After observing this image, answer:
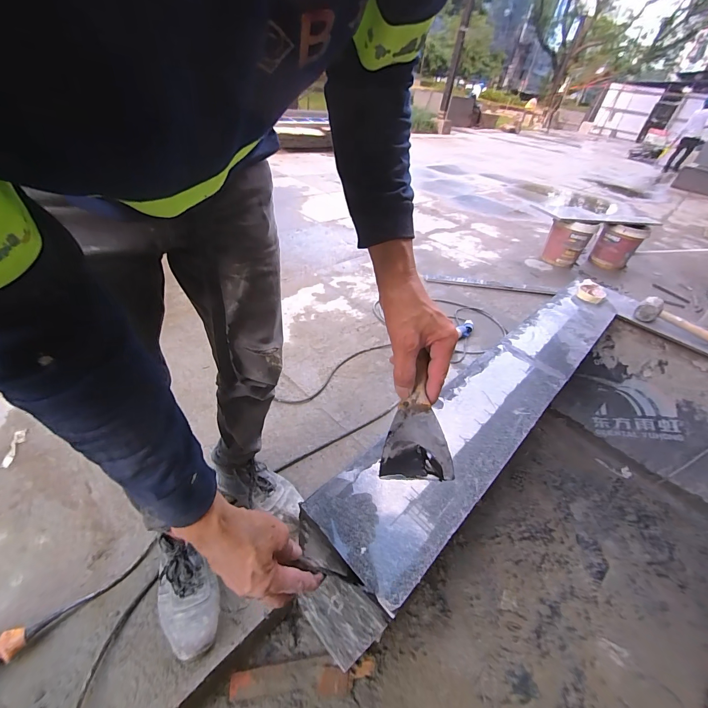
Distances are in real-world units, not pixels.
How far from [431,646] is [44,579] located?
908 mm

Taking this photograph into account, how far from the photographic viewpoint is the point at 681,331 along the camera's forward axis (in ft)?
3.418

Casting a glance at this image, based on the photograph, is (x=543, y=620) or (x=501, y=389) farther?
(x=543, y=620)

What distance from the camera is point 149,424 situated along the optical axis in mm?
274

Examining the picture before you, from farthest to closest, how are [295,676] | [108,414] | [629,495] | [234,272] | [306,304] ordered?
[306,304], [629,495], [295,676], [234,272], [108,414]

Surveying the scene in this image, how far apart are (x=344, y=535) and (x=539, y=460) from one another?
1.123 metres

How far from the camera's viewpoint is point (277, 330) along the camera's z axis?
0.603m

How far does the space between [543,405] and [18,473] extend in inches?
53.62

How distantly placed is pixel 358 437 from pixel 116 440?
34.79 inches

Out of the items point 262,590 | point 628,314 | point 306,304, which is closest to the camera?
point 262,590

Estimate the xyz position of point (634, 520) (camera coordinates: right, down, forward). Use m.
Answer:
(1.006, 0.597, 1.171)

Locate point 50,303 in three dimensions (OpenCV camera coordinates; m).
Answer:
(-0.212, -0.035, 0.228)

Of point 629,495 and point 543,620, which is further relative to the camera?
point 629,495

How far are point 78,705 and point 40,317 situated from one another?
77.7cm

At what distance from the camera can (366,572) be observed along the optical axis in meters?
0.421

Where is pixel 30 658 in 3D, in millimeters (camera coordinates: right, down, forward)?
(-616, 579, 620)

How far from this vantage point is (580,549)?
1061mm

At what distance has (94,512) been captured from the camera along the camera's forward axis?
0.825 metres

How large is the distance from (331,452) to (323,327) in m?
0.689

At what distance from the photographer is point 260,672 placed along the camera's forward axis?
0.742m

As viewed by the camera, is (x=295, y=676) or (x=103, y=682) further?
(x=295, y=676)

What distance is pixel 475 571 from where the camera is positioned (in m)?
0.966

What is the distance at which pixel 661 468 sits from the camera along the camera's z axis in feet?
4.070
